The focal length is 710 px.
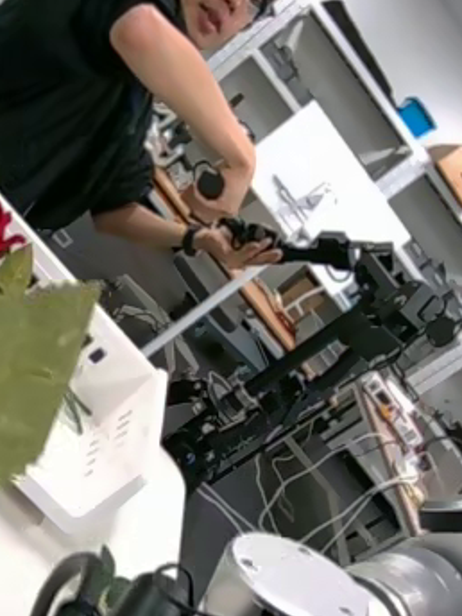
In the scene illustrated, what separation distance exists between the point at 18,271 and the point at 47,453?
0.205 metres

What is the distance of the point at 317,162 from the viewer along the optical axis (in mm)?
3062

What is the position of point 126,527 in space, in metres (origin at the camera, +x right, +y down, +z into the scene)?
(-0.125, 0.262, 0.813)

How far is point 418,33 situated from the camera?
5.524 m

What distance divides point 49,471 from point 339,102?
16.283ft

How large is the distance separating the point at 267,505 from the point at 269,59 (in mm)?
3125

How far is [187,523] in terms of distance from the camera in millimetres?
2769

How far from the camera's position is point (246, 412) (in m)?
1.199

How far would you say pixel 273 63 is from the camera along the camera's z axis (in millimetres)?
5082

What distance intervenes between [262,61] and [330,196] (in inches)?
88.24

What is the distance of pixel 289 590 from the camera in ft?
0.927

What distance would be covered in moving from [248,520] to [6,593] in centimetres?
287.8

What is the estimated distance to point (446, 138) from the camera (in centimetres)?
562.8

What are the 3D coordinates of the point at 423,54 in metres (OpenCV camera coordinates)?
(1.420, -1.883, 5.551)

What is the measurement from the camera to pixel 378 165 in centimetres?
542.6

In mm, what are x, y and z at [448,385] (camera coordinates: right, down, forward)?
(1671, 612, 5581)

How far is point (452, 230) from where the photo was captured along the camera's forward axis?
5540 millimetres

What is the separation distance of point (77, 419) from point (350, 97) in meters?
4.853

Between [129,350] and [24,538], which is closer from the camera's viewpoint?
[24,538]

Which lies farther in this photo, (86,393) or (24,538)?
(86,393)
